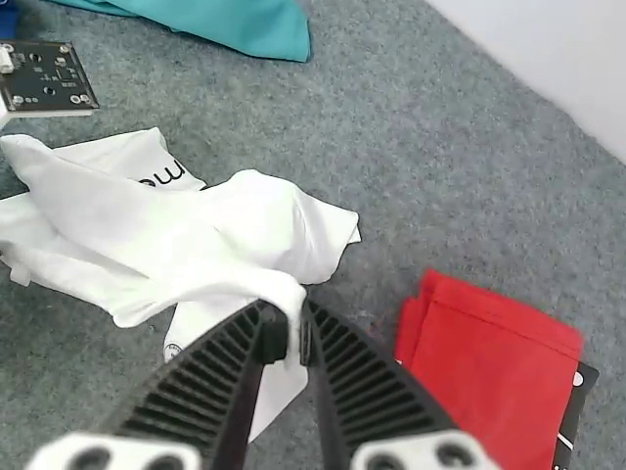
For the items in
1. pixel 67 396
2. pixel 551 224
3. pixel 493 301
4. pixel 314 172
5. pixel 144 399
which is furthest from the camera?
pixel 551 224

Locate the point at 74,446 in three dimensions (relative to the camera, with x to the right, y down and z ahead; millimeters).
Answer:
(-40, 34, 71)

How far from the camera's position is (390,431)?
8.4 cm

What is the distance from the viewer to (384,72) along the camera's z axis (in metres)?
0.41

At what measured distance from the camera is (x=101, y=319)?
0.977 ft

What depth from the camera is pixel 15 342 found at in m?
0.28

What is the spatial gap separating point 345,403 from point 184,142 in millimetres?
294

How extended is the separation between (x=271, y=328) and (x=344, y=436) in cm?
4.0

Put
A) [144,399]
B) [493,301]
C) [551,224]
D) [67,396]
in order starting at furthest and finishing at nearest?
[551,224] → [493,301] → [67,396] → [144,399]

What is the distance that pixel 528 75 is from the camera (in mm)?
445

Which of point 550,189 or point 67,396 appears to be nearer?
point 67,396

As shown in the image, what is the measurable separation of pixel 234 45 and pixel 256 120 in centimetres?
6.2

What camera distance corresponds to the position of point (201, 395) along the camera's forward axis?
90 millimetres

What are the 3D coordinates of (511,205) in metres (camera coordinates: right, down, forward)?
(0.175, -0.028, 0.412)

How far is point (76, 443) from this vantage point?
0.235 ft

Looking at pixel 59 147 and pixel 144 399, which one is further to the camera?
pixel 59 147

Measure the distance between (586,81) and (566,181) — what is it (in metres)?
0.10

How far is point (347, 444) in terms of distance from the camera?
0.08 m

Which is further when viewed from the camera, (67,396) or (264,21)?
(264,21)

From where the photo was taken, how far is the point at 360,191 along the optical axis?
37.3cm

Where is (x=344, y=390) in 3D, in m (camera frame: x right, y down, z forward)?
(0.005, 0.033, 0.095)

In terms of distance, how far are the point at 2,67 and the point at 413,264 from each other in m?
0.30

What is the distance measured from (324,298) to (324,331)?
0.23 metres
